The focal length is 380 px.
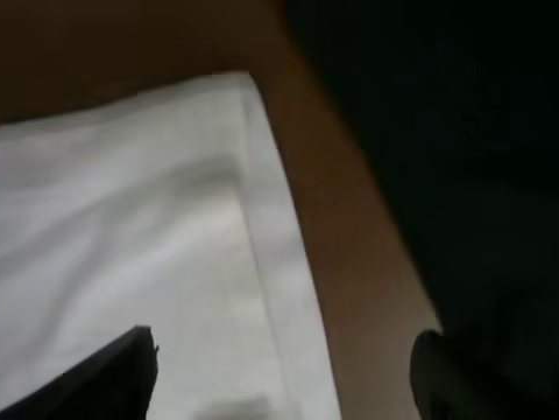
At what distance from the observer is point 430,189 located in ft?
0.612

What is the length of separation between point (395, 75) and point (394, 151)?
3.6 cm

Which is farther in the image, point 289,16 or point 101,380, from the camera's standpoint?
point 289,16

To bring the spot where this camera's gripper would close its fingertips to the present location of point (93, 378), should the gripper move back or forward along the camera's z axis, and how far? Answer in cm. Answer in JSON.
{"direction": "back", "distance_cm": 2.9}

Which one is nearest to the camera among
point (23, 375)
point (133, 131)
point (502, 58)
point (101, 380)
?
point (101, 380)

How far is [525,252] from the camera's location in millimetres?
184

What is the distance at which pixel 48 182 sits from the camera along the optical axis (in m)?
0.210

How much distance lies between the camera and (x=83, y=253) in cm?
21.2

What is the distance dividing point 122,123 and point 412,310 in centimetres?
18.5

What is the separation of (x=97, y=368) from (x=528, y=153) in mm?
195

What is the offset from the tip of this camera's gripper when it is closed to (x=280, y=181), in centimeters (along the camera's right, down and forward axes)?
(0.0, -4.9, 10.4)

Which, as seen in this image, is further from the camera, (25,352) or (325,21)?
(25,352)

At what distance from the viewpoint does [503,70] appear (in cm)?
17.5

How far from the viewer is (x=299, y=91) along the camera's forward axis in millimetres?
193

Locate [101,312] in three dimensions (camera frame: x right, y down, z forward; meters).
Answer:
(-0.101, 0.058, 0.215)

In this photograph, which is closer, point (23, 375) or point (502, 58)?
point (502, 58)

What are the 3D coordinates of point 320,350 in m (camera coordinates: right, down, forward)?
(0.023, 0.077, 0.207)

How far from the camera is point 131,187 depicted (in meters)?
0.206

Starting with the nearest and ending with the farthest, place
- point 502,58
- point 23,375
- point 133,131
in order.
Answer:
point 502,58 → point 133,131 → point 23,375

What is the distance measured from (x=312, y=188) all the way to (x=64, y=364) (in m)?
0.177

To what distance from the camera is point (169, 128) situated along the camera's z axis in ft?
0.659

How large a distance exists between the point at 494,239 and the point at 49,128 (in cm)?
24.1

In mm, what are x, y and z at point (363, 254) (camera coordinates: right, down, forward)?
(45, 24, 199)

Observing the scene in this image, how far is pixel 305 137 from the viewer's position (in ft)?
0.641

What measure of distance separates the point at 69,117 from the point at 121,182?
0.148ft

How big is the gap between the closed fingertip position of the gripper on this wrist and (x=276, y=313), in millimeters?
114

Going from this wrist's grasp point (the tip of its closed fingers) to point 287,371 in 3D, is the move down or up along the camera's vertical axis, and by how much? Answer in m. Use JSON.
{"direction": "down", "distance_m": 0.055}
